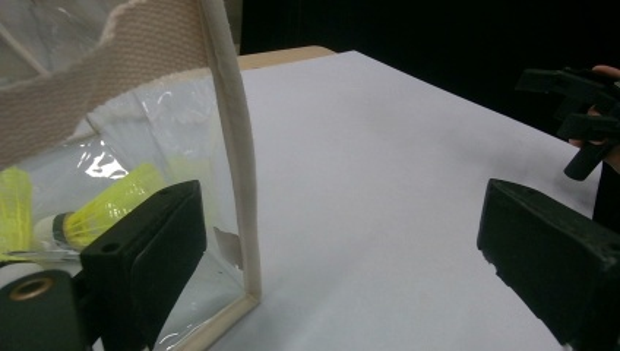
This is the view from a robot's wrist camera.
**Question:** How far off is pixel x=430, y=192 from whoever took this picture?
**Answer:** 0.350 meters.

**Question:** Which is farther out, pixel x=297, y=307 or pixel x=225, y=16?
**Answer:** Pixel x=297, y=307.

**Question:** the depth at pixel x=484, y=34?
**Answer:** 0.832 meters.

